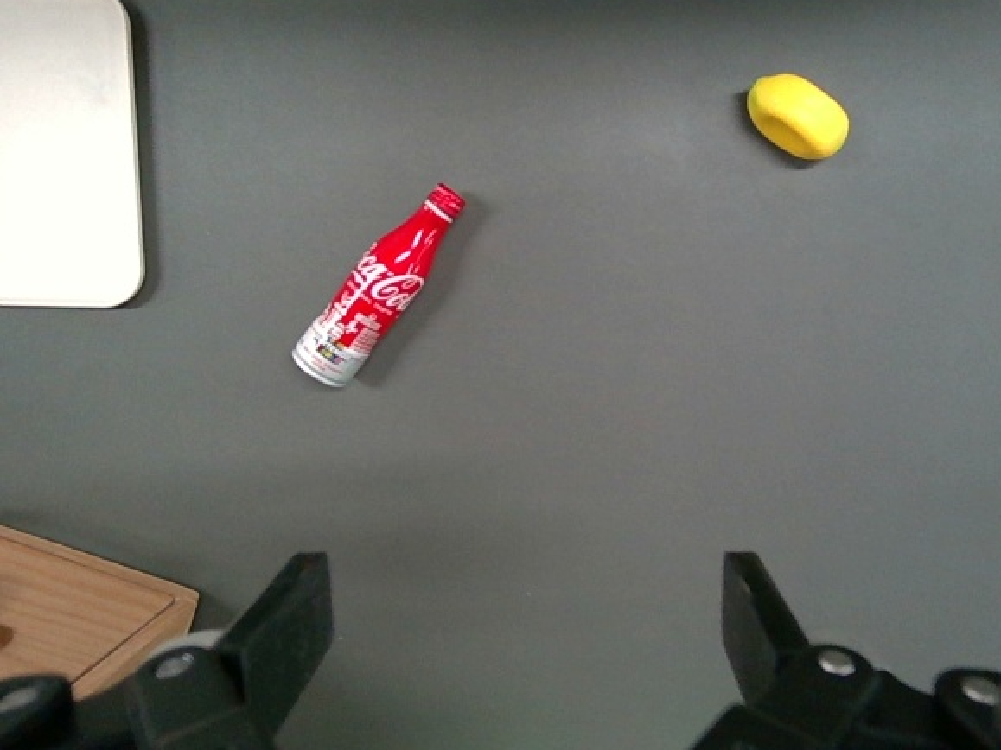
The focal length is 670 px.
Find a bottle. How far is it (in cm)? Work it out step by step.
Position in the image: (389, 273)
Opposite edges: (313, 376), (452, 191)
Apparent size = √((452 - 313)² + (376 - 191)²) = 231 px
Actual size ≈ 20.2 cm
Depth = focal length × actual size / apparent size = 670 × 20.2 / 231 = 58.6 cm
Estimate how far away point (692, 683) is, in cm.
64.1
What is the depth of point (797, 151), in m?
0.542
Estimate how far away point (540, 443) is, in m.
0.613
